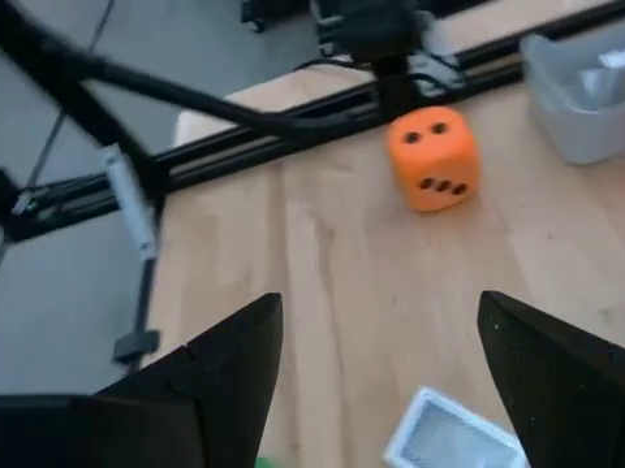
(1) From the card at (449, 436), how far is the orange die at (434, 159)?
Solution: 24.3 centimetres.
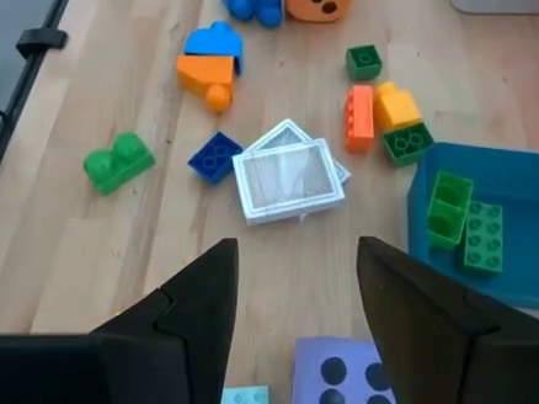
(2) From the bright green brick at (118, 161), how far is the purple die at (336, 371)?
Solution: 27.3 centimetres.
